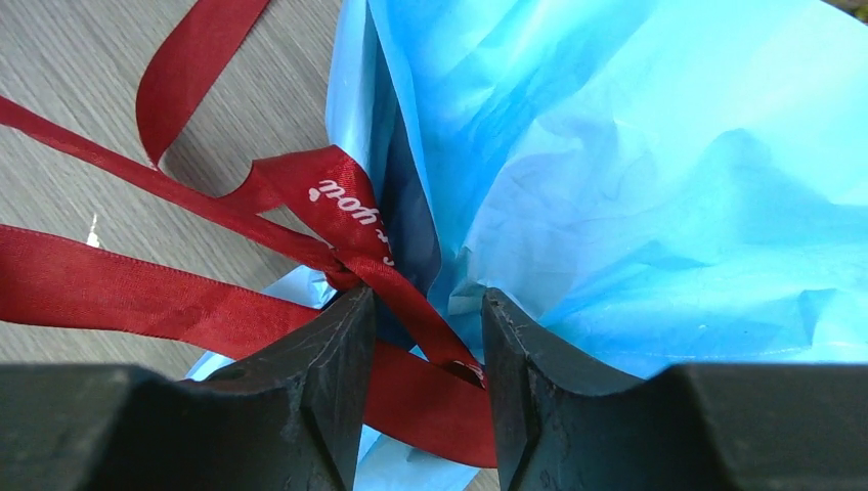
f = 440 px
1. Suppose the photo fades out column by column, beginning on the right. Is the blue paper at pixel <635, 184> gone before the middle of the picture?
Yes
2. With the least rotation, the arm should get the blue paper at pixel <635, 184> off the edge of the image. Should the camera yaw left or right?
Left
